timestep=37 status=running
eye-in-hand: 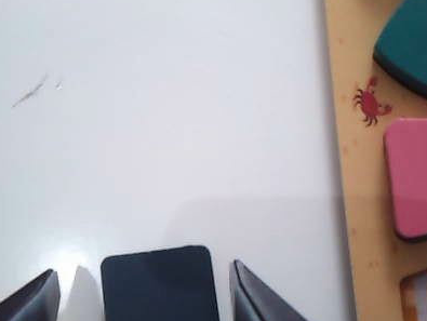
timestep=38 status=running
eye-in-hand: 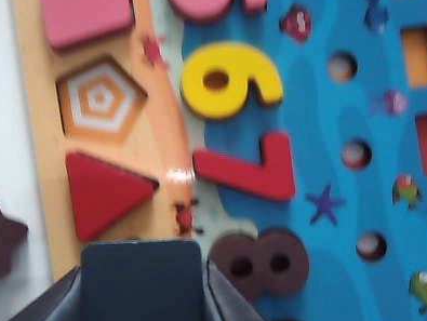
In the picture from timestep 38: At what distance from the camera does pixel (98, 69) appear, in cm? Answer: Around 18.9 centimeters
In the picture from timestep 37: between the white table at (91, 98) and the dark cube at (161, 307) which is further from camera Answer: The white table
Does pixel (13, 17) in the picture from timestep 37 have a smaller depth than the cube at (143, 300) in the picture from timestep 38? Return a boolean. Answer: False
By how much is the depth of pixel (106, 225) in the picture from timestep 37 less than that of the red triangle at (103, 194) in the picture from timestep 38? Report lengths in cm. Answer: 3.2 centimeters
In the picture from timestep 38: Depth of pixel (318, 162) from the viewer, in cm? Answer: Around 19.1 centimeters
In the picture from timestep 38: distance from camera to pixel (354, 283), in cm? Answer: Around 18.8 centimeters
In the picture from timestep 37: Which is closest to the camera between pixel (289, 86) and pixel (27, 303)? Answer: Pixel (27, 303)
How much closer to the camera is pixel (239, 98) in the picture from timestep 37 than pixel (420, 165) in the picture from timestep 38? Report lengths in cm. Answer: 4.6 centimeters
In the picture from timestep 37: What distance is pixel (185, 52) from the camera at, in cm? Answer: Around 15.3 centimeters
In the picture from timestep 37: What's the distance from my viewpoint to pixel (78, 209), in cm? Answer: Around 14.3 centimeters
